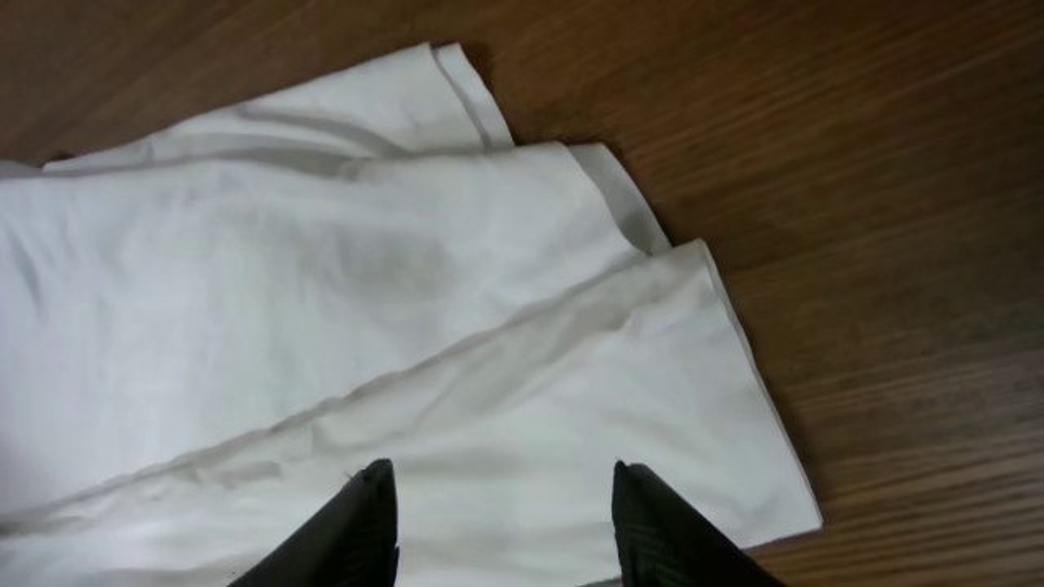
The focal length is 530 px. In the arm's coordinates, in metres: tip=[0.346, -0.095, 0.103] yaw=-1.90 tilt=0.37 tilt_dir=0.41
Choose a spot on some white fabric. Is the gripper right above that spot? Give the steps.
White fabric: at (255, 274)
Where the gripper would land: (592, 337)
Gap right in the image ≈ -0.156 m
Gap up in the image ≈ 0.017 m
Image right, in the arm's axes = (cos(yaw), sin(yaw)) = (cos(-1.90), sin(-1.90)) = (-0.323, -0.946)
Image up, in the arm's axes = (-sin(yaw), cos(yaw)) = (0.946, -0.323)
Move = gap right · image right + gap up · image up = -0.156 · (-0.323, -0.946) + 0.017 · (0.946, -0.323) = (0.066, 0.142) m
Goal = tip + move = (0.346, -0.095) + (0.066, 0.142) = (0.412, 0.047) m
Length of the move = √(0.066² + 0.142²) = 0.157 m
Lined up (within 0.02 m)? 0.157 ≥ 0.02, so no
